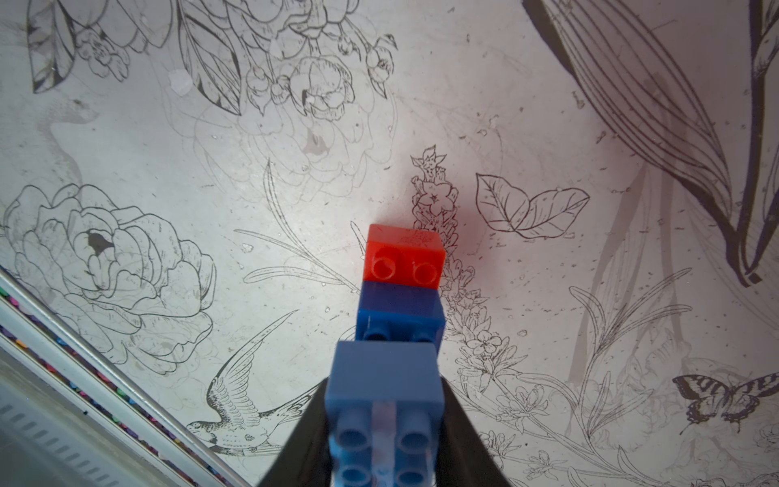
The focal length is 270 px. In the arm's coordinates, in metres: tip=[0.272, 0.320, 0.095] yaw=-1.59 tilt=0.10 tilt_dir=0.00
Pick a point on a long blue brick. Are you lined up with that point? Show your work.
Long blue brick: at (401, 315)
Going straight down, the gripper lands at: (384, 395)
Gap right in the picture ≈ 0.006 m
Gap up in the picture ≈ 0.023 m
Picture right, in the arm's axes = (cos(yaw), sin(yaw)) = (cos(-1.59), sin(-1.59)) = (-0.019, -1.000)
Picture up, in the arm's axes = (-sin(yaw), cos(yaw)) = (1.000, -0.019)
Move = gap right × picture right + gap up × picture up = 0.006 × (-0.019, -1.000) + 0.023 × (1.000, -0.019) = (0.023, -0.006) m
New position = tip + move = (0.272, 0.320) + (0.023, -0.006) = (0.295, 0.314) m
Distance to move = √(0.023² + (-0.006)²) = 0.024 m
Lined up (within 0.02 m)? 0.024 ≥ 0.02, so no
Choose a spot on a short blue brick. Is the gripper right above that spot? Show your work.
Short blue brick: at (383, 380)
Going straight down, the gripper lands at: (384, 395)
Gap right in the picture ≈ 0.000 m
Gap up in the picture ≈ 0.019 m
Picture right, in the arm's axes = (cos(yaw), sin(yaw)) = (cos(-1.59), sin(-1.59)) = (-0.019, -1.000)
Picture up, in the arm's axes = (-sin(yaw), cos(yaw)) = (1.000, -0.019)
Move = gap right × picture right + gap up × picture up = 0.000 × (-0.019, -1.000) + 0.019 × (1.000, -0.019) = (0.019, 0.000) m
New position = tip + move = (0.272, 0.320) + (0.019, 0.000) = (0.291, 0.320) m
Distance to move = √(0.019² + 0.000²) = 0.019 m
Lined up (within 0.02 m)? 0.019 < 0.02, so yes
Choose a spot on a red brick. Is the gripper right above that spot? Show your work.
Red brick: at (405, 256)
Going straight down, the gripper lands at: (384, 395)
Gap right in the picture ≈ 0.007 m
Gap up in the picture ≈ 0.036 m
Picture right, in the arm's axes = (cos(yaw), sin(yaw)) = (cos(-1.59), sin(-1.59)) = (-0.019, -1.000)
Picture up, in the arm's axes = (-sin(yaw), cos(yaw)) = (1.000, -0.019)
Move = gap right × picture right + gap up × picture up = 0.007 × (-0.019, -1.000) + 0.036 × (1.000, -0.019) = (0.036, -0.008) m
New position = tip + move = (0.272, 0.320) + (0.036, -0.008) = (0.308, 0.312) m
Distance to move = √(0.036² + (-0.008)²) = 0.037 m
Lined up (within 0.02 m)? 0.037 ≥ 0.02, so no
